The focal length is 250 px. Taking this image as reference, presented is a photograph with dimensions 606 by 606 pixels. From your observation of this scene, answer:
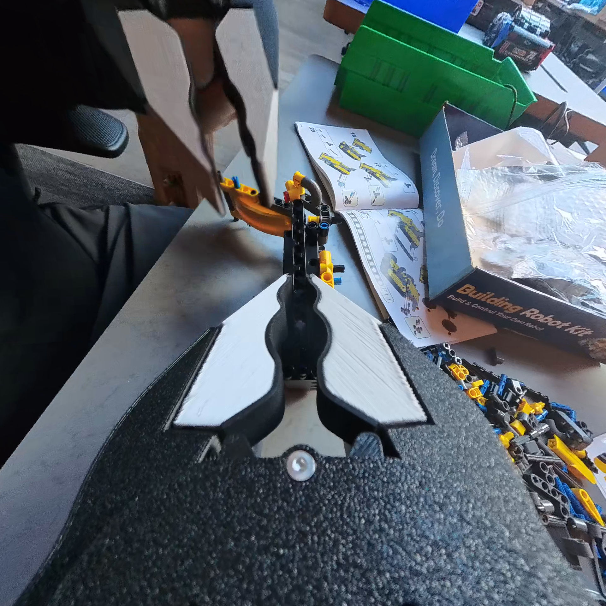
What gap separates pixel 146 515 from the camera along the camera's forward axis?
0.045m

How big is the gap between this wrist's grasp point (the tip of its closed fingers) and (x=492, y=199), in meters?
0.333

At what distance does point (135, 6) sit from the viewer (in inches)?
4.96

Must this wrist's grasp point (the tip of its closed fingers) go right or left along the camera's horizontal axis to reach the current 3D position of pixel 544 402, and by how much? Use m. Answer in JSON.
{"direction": "right", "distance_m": 0.223}

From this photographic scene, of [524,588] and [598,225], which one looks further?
[598,225]

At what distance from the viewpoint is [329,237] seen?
0.925 feet

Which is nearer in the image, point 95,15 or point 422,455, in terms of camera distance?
point 422,455

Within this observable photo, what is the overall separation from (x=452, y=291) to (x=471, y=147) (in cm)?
23.4

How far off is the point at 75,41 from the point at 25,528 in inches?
13.35

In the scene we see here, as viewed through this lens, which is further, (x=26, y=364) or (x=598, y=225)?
(x=598, y=225)

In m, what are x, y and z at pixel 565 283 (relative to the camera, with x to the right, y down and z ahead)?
(0.268, -0.020, 0.260)

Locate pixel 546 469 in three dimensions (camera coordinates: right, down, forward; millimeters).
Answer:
(192, 131, 200)

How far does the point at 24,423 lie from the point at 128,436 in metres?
0.209

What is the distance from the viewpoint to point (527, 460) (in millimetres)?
200

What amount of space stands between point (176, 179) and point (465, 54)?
0.923 meters

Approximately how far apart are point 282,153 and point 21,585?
16.19 inches

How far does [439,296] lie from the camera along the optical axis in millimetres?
245

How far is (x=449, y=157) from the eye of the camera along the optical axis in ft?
0.999

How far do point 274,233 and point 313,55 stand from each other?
57.3cm

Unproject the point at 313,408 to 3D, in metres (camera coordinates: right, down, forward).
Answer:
(0.008, 0.078, 0.189)

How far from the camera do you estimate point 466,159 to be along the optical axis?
333mm

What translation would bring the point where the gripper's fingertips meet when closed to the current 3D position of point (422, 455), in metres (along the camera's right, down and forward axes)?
(0.027, 0.048, -0.096)

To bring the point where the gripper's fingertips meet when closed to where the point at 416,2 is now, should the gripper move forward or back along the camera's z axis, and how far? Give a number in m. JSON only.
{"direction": "forward", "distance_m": 0.398}

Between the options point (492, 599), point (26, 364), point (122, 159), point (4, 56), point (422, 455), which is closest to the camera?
point (492, 599)

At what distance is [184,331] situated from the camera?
195mm

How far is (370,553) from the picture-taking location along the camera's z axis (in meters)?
0.041

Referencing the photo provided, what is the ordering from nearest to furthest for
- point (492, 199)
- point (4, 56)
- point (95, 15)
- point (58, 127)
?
1. point (95, 15)
2. point (4, 56)
3. point (58, 127)
4. point (492, 199)
